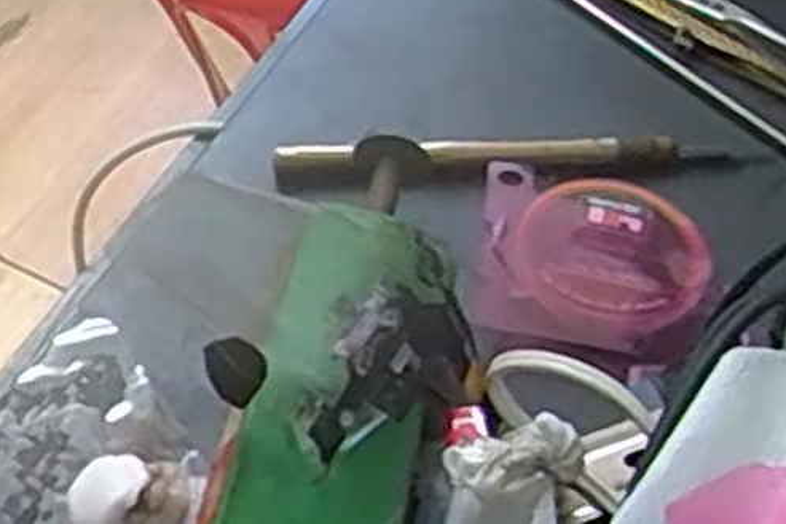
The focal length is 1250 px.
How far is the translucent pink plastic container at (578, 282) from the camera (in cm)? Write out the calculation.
Edge pixels: (478, 269), (712, 269)
Real size ≈ 6.2 cm
Apparent size = 712 - 478 = 234 px
Depth = focal length * real size / apparent size = 1250 * 6.2 / 234 = 33.1 cm
